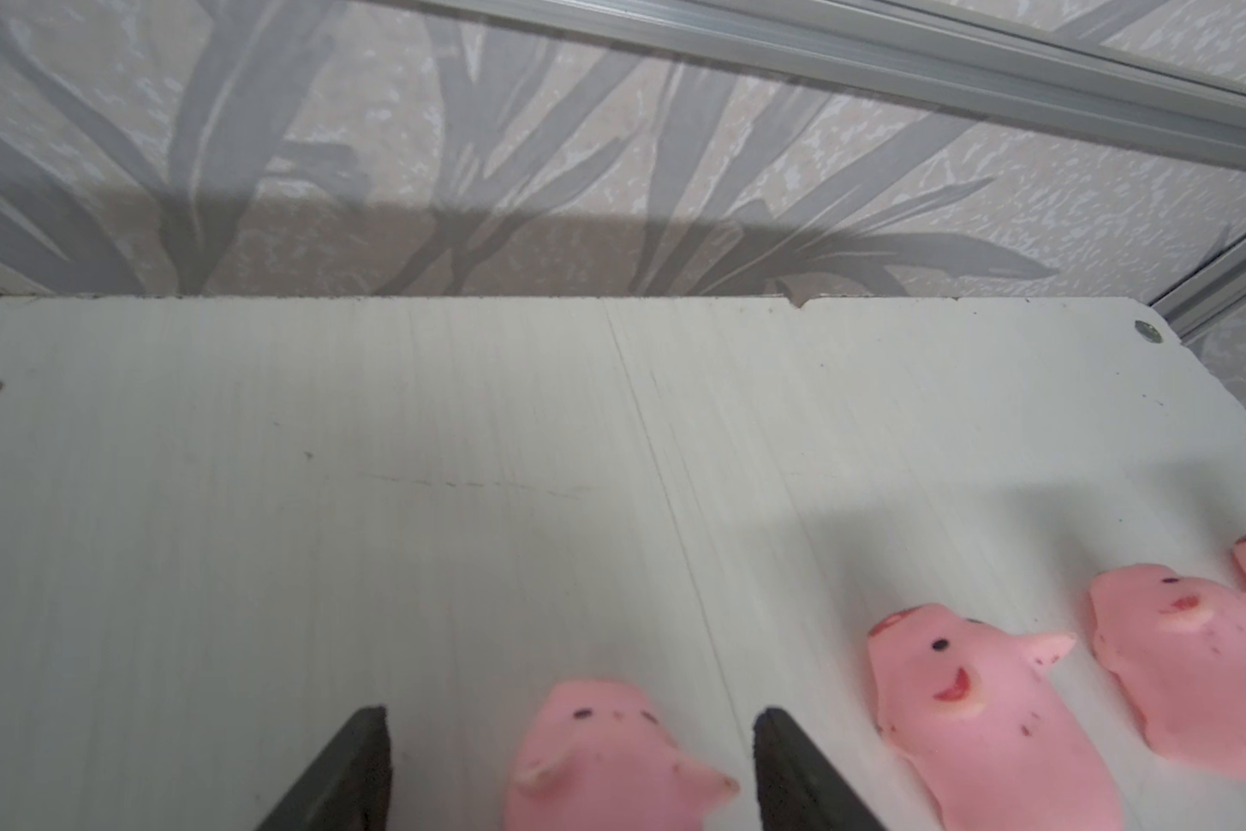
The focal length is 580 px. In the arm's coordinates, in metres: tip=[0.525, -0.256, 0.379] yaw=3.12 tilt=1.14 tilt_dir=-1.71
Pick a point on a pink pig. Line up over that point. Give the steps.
Pink pig: at (597, 801)
Spot straight below the gripper: (579, 739)
Gap right in the image ≈ 0.000 m
Gap up in the image ≈ -0.009 m
Image right, in the arm's axes = (cos(yaw), sin(yaw)) = (cos(3.12), sin(3.12)) = (-1.000, 0.022)
Image up, in the arm's axes = (-sin(yaw), cos(yaw)) = (-0.022, -1.000)
Move = gap right × image right + gap up × image up = 0.000 × (-1.000, 0.022) + (-0.009) × (-0.022, -1.000) = (0.000, 0.009) m
Target = tip + move = (0.525, -0.256) + (0.000, 0.009) = (0.525, -0.247) m
Length of the move = √(0.000² + 0.009²) = 0.009 m
Lined up before the move (within 0.02 m)? 0.009 < 0.02, so yes
